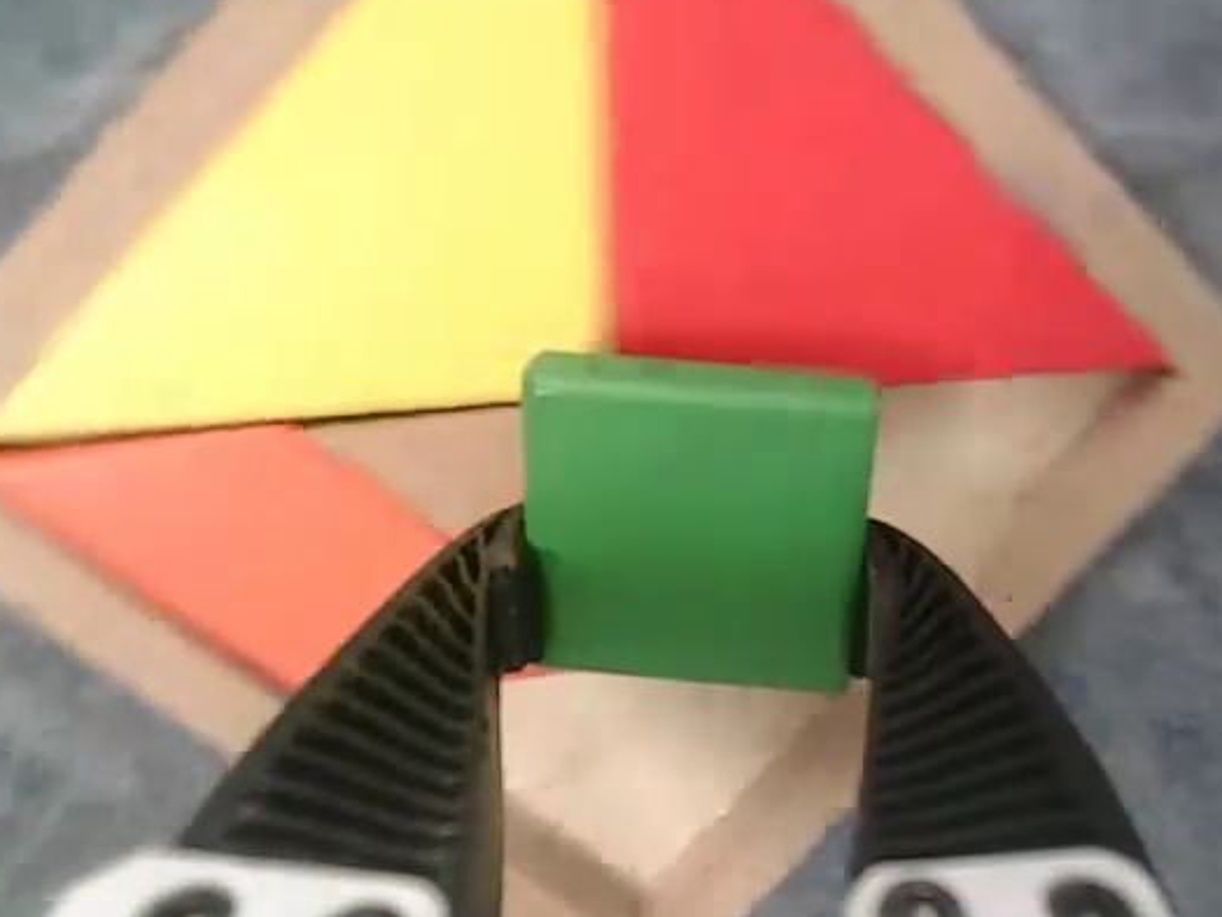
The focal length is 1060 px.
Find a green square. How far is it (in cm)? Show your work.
Position in the image: (696, 488)
Opposite edges: (525, 507), (865, 536)
Span in pixels = √((865 - 525)² + (536 - 507)²) = 341 px
True span ≈ 3.5 cm
Depth = focal length × true span / span in pixels = 1060 × 3.5 / 341 = 10.9 cm
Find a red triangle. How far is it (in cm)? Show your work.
Position in the image: (803, 220)
Opposite edges: (618, 342), (901, 78)
Span in pixels = √((901 - 618)² + (342 - 78)²) = 387 px
True span ≈ 4.4 cm
Depth = focal length × true span / span in pixels = 1060 × 4.4 / 387 = 12.1 cm
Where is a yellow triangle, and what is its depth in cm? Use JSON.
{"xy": [383, 243], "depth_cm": 11.8}
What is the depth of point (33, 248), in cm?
11.4
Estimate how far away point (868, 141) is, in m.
0.12
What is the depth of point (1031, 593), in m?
0.14
